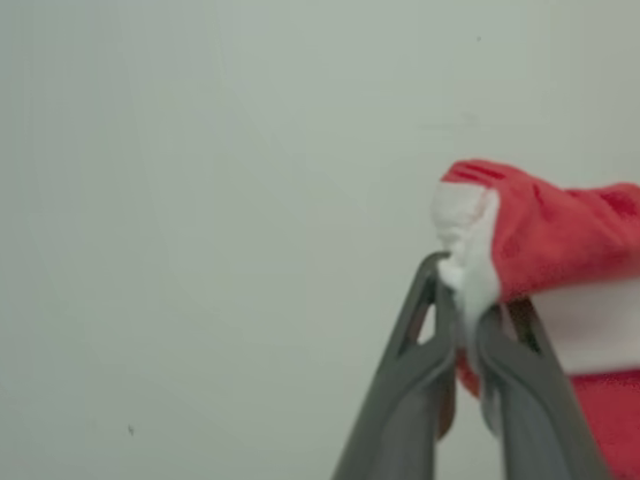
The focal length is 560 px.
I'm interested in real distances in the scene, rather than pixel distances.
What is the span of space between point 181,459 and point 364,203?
300 millimetres

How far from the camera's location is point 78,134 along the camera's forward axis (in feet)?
1.834

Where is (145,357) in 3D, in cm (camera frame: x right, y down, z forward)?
(-15.8, 10.9, 58.1)

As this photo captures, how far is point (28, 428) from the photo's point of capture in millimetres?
551

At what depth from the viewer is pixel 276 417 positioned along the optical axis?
61.1 cm

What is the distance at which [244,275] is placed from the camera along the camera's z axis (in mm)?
604

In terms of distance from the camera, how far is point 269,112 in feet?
1.826

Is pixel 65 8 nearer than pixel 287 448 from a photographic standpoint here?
Yes

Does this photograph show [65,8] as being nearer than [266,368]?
Yes

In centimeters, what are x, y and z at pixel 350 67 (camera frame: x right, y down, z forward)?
(3.0, -17.0, 55.9)

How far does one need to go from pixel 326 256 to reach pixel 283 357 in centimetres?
11.7

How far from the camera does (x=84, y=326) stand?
22.43 inches

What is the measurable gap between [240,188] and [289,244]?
2.92 inches

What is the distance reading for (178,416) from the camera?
58.6 cm

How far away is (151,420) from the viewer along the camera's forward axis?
579 millimetres

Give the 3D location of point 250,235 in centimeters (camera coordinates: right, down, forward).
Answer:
(-6.6, -0.5, 59.0)

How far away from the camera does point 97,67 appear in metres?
0.548

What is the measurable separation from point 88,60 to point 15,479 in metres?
0.366

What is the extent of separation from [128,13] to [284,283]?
11.32 inches

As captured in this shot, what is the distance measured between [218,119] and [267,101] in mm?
47
